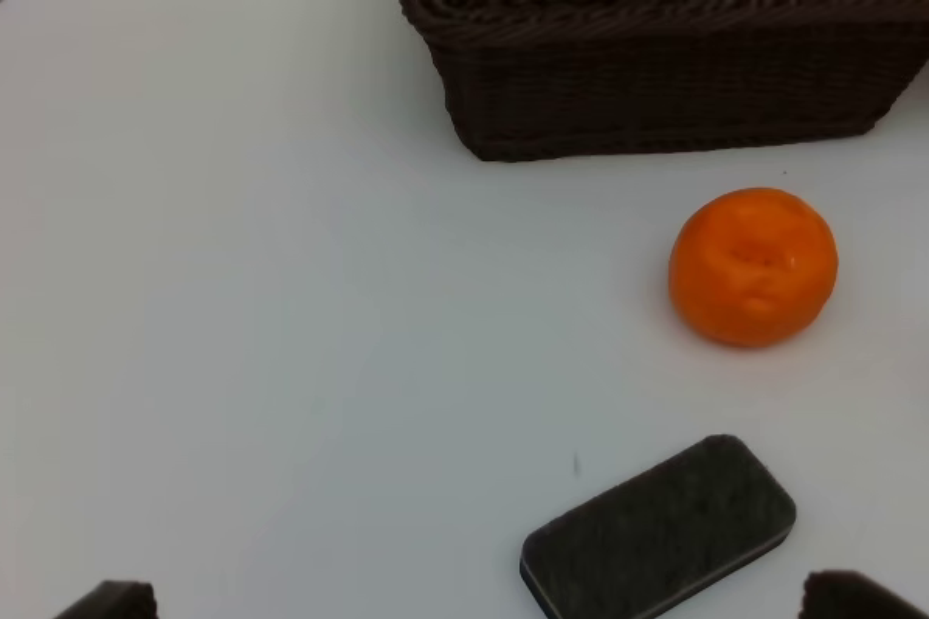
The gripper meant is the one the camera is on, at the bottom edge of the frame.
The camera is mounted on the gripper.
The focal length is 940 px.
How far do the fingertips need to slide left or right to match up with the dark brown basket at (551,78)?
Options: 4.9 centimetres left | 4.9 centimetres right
4.9 centimetres right
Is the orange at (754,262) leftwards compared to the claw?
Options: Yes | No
No
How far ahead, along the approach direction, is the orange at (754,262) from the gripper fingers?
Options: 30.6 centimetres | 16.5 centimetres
30.6 centimetres
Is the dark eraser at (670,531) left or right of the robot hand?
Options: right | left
right
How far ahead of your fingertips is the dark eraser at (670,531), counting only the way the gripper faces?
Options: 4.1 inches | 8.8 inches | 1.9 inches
8.8 inches
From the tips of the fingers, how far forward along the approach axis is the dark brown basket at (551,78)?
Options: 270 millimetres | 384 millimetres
384 millimetres
